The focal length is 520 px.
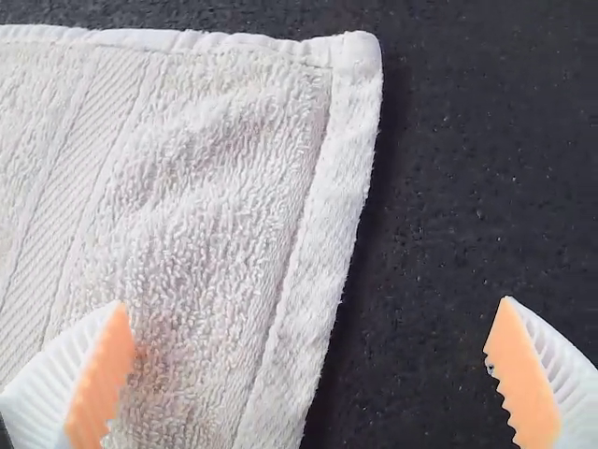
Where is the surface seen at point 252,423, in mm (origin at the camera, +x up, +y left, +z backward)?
(-43, 12, -110)

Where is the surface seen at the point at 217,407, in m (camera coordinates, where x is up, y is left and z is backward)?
(-0.040, 0.020, -0.112)

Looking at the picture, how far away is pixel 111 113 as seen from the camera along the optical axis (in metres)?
0.138

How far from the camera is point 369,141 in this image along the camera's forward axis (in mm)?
130

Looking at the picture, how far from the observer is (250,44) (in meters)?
0.141

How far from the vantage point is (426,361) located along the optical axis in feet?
0.378

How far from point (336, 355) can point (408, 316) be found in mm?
19

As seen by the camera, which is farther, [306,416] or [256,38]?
[256,38]

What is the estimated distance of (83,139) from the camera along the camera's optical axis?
0.136 meters

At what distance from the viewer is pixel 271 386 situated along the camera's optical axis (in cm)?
11.3

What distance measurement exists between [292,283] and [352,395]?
30 mm

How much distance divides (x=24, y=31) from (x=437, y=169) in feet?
0.518

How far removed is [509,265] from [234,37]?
4.00 inches

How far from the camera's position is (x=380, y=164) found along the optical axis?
0.132 meters

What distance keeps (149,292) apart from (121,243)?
1.5 centimetres

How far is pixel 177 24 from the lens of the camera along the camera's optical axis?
0.494 ft

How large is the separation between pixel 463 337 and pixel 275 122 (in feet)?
0.240

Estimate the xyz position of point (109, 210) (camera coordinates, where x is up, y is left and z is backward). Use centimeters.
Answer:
(0.7, 5.2, -12.7)

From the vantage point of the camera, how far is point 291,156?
5.14 inches
